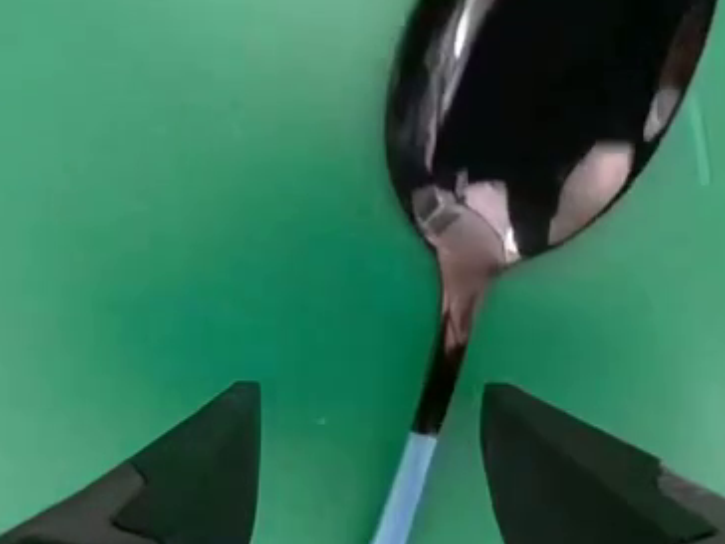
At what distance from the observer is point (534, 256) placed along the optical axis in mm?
106

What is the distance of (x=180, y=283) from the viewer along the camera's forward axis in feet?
0.367

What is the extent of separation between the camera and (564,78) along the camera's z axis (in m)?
0.099

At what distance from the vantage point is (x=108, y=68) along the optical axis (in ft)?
0.348

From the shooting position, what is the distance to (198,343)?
11.4 centimetres

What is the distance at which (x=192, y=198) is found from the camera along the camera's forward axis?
0.110m

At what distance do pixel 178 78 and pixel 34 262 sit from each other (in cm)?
4.2

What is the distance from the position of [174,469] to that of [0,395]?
65 mm

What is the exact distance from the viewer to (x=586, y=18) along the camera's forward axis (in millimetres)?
97

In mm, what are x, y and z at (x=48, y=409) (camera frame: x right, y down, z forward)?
(-59, 26, 116)

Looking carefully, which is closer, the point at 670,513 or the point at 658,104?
the point at 670,513

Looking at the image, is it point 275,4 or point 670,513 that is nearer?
point 670,513

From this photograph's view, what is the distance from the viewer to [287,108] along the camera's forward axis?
0.108 meters

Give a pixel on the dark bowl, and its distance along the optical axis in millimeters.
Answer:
[560, 68], 99 millimeters

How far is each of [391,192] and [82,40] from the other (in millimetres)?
57

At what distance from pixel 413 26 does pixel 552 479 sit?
0.068 meters

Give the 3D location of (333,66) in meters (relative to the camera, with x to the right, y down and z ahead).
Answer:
(-0.005, -0.034, 0.107)
